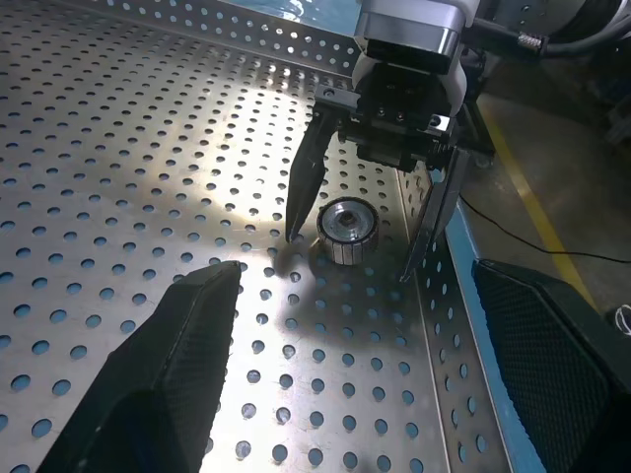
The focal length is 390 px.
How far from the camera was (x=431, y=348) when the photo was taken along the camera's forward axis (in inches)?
8.17

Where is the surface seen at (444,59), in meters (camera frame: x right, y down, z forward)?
(0.053, -0.075, 0.159)

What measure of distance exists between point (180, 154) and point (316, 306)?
148mm

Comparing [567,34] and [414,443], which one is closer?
[414,443]

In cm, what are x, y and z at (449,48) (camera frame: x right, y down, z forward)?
(5.3, -7.7, 15.4)

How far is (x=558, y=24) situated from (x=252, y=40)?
0.916 ft

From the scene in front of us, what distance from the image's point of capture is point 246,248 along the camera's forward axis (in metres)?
0.229

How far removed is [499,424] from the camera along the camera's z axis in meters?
0.155

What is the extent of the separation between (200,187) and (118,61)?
0.567 feet

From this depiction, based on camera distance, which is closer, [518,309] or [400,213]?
[518,309]

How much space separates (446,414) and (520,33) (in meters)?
0.176

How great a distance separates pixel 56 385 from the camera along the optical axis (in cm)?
15.8

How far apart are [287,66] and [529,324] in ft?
1.261

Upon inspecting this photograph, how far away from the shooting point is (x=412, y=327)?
217 millimetres

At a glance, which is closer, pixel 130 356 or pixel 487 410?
pixel 130 356

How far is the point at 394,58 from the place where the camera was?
170 millimetres

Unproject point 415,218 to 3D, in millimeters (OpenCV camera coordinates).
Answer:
(68, -14, 265)

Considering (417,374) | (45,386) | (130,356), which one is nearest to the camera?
(130,356)

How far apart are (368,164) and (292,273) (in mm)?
136

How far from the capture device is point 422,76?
0.193m

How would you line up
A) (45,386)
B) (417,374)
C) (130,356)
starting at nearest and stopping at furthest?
(130,356) < (45,386) < (417,374)

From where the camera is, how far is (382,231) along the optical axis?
0.263 m

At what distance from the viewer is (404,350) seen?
0.675 ft
